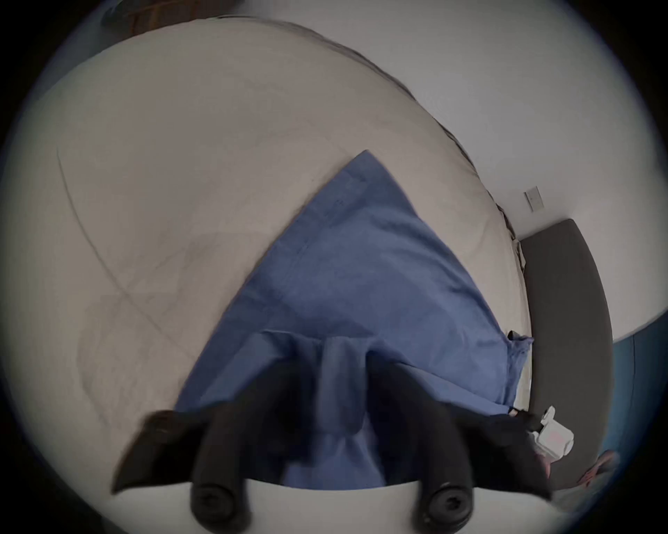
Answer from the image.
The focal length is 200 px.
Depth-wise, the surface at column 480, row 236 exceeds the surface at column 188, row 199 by 11 inches.
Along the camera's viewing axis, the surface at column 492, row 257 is 15 inches out.
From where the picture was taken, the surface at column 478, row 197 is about 21 inches away.
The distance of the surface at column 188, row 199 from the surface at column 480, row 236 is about 20 inches.
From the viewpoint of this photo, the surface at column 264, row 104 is 6 inches away.
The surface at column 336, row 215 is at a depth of 6 inches.
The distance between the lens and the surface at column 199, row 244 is 4 inches.
